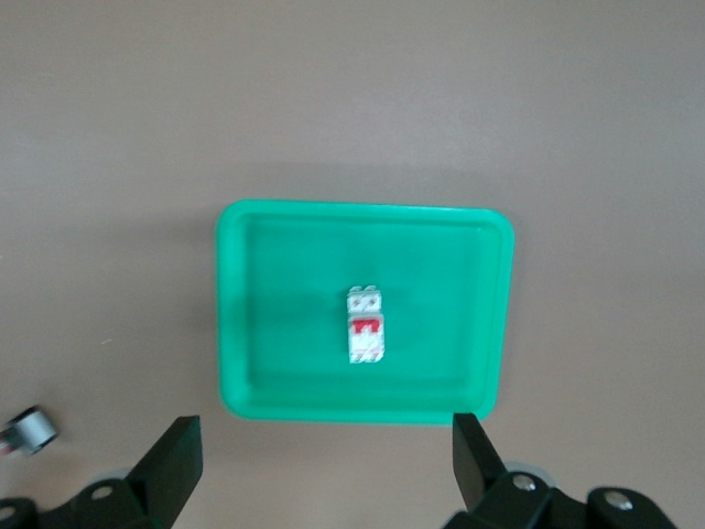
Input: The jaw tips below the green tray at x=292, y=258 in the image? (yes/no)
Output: yes
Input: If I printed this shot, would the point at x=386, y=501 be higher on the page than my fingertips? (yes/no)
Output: no
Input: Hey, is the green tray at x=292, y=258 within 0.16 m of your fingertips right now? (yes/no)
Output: no
